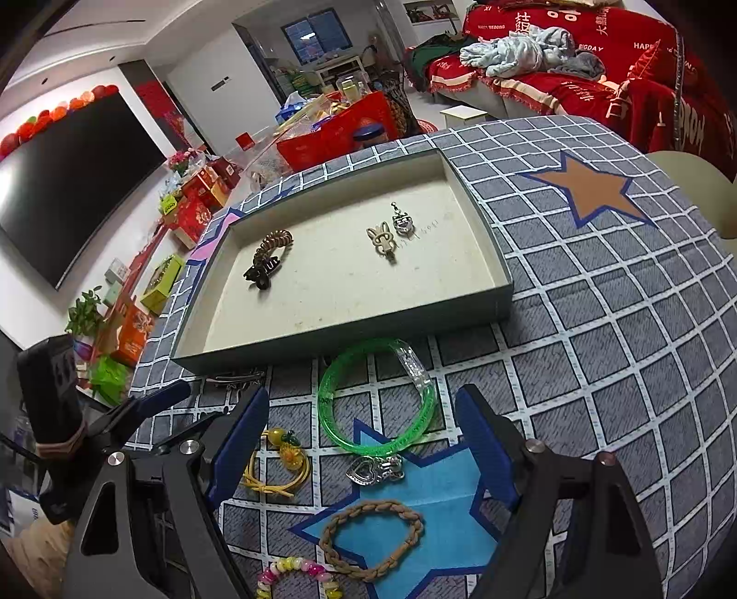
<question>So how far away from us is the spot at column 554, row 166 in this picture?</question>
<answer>About 0.237 meters</answer>
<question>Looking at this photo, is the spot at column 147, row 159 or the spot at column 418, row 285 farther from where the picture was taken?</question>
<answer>The spot at column 147, row 159</answer>
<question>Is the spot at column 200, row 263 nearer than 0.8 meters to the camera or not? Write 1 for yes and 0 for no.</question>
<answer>1</answer>
